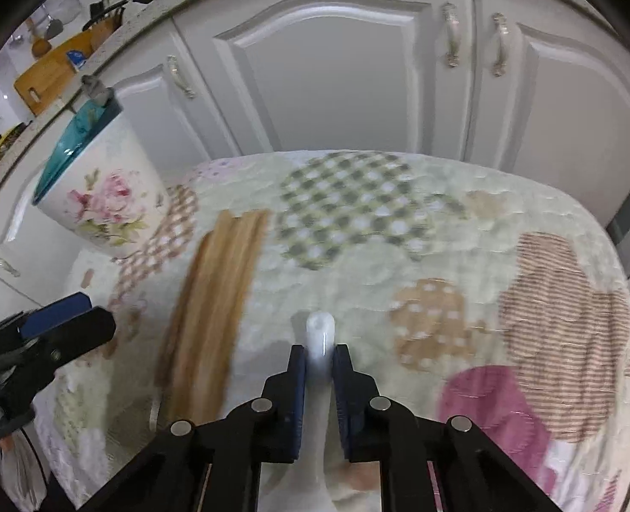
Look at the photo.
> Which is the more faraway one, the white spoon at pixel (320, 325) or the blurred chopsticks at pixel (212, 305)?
blurred chopsticks
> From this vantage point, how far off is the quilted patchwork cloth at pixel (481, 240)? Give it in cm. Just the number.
13.6
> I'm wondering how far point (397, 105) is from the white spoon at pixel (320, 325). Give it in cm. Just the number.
39.1
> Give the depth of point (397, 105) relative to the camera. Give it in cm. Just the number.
36.0
